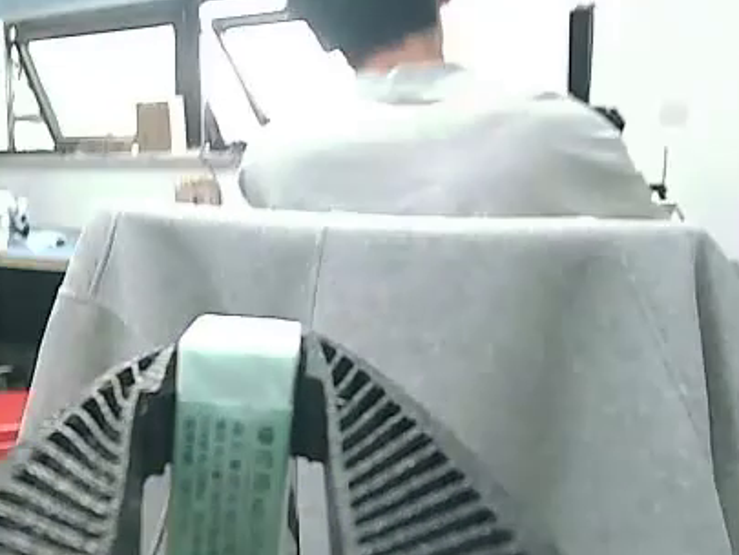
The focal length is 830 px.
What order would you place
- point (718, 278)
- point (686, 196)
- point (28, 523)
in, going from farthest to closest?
point (686, 196), point (718, 278), point (28, 523)

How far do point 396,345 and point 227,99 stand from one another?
6.269 feet

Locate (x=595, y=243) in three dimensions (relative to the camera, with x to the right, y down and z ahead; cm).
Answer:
(15.7, -2.4, 59.7)

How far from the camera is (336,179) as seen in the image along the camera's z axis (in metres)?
0.801

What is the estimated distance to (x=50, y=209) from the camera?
2802 mm

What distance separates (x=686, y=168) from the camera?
1994mm

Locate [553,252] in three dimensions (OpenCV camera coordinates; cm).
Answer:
(12.9, -1.8, 59.9)

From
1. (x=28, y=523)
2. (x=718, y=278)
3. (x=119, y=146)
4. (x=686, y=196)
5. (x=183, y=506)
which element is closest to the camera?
(x=28, y=523)

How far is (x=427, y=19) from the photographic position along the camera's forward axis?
3.030ft

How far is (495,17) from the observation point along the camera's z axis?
213.1cm

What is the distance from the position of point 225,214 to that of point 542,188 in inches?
11.67

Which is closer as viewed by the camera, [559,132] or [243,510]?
[243,510]

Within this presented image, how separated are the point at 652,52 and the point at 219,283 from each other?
164.4cm

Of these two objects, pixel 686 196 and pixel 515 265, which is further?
pixel 686 196

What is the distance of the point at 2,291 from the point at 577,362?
195.5cm

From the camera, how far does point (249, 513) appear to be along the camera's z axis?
0.416 feet

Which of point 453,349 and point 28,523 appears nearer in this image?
point 28,523

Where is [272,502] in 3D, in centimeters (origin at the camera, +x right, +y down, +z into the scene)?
(-1.5, 3.4, 12.7)

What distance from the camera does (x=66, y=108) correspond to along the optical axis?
9.132 ft

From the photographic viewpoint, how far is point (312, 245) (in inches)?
24.43

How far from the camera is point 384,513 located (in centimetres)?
9.6

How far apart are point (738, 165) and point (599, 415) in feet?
4.990

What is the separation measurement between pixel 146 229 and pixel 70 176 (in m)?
2.290
